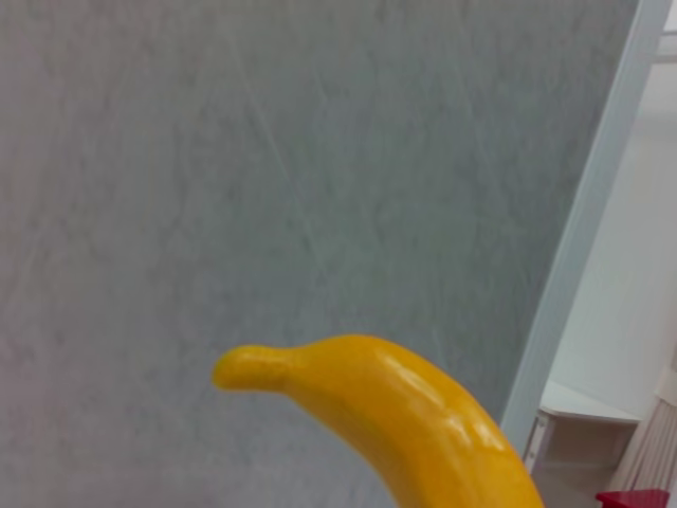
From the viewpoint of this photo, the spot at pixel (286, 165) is 57.8 cm away.
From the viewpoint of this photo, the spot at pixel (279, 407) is 63.5 cm away.
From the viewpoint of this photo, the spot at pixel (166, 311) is 55.0 cm away.
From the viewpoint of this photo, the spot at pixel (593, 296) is 192.5 cm away.
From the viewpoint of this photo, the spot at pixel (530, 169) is 75.0 cm away.
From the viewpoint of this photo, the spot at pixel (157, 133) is 51.2 cm away.
